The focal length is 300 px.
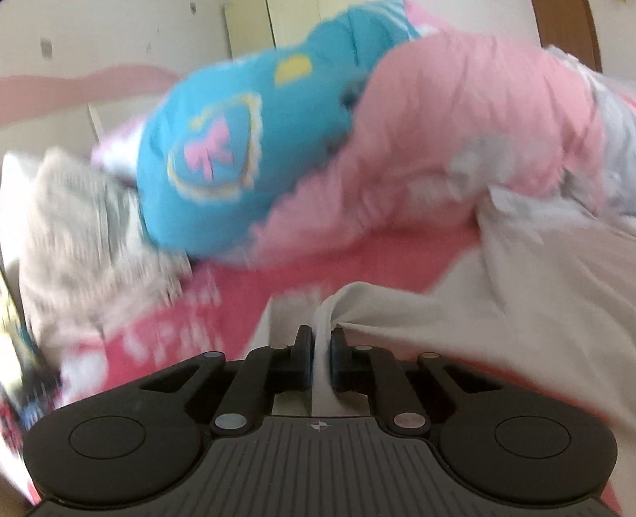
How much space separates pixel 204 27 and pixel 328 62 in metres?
1.756

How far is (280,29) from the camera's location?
5.357 ft

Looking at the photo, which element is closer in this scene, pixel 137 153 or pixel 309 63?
pixel 309 63

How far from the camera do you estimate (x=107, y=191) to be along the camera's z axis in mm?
357

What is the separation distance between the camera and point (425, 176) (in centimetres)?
36.0

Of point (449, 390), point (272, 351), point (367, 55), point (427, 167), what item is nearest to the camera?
point (449, 390)

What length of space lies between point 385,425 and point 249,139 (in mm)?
266

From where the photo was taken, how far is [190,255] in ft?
1.345

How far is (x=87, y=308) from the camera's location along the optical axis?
0.267 m

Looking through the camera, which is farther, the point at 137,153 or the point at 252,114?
the point at 137,153

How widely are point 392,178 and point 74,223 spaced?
411 mm

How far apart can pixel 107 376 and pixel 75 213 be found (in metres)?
0.213

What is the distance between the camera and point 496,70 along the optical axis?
0.899 feet

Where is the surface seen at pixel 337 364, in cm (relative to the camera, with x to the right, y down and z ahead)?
(0.7, 3.6, 9.9)

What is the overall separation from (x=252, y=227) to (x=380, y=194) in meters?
0.169

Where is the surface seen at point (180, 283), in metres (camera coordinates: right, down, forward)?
(-0.177, 0.032, 0.361)

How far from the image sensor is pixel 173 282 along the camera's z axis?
352mm

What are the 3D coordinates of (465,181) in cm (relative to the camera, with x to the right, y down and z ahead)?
(19.2, -10.1, 35.4)

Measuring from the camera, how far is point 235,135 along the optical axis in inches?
10.43

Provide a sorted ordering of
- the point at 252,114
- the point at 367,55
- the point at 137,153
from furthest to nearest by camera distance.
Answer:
the point at 137,153, the point at 367,55, the point at 252,114

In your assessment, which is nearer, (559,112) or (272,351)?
(272,351)

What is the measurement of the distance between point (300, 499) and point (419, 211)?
0.387 meters

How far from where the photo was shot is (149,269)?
0.339 m
